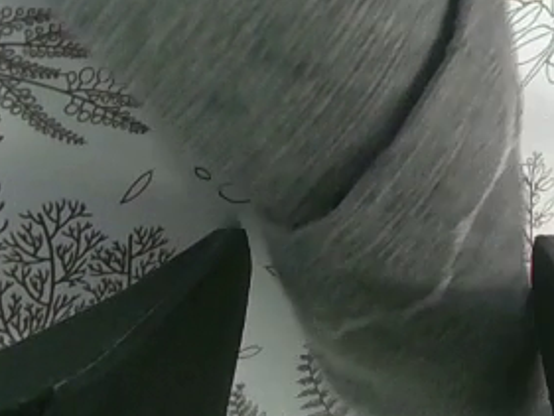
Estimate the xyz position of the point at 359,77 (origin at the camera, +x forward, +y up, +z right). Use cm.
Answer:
(10.1, 1.7, 1.1)

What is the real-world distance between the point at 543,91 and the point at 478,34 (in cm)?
7.4

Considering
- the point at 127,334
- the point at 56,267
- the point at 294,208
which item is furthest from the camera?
the point at 56,267

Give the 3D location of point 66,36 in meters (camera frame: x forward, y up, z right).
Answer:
(0.117, 0.025, -0.030)

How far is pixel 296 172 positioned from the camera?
0.367 feet

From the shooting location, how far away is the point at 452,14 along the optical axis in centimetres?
10.3

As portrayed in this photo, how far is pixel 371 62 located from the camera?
100 millimetres

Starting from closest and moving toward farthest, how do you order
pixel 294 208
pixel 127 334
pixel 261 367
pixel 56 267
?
pixel 127 334 < pixel 294 208 < pixel 56 267 < pixel 261 367

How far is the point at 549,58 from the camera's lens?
6.50 inches

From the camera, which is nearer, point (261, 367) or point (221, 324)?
point (221, 324)

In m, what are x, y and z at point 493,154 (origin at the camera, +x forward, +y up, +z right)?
(0.116, 0.008, 0.033)

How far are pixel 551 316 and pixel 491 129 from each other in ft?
0.121

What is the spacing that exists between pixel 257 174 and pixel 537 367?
0.073 meters

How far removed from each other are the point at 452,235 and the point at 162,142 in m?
0.051

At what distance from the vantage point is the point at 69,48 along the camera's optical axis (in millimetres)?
119

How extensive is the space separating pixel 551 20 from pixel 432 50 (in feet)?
0.229

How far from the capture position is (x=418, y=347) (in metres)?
0.134

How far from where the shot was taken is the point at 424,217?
11.5 centimetres

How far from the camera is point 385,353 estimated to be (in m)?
0.136

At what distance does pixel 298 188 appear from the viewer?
11.4 cm

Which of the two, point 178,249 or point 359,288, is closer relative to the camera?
point 359,288

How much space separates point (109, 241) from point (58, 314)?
1.7cm

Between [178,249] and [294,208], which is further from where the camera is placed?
[178,249]
